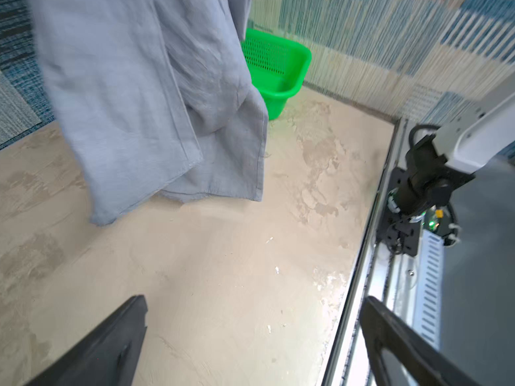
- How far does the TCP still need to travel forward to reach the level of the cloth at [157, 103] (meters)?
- 0.173 meters
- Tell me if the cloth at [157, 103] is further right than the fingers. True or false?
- False
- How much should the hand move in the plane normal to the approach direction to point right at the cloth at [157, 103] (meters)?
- Left by 0.092 meters; up by 0.053 meters
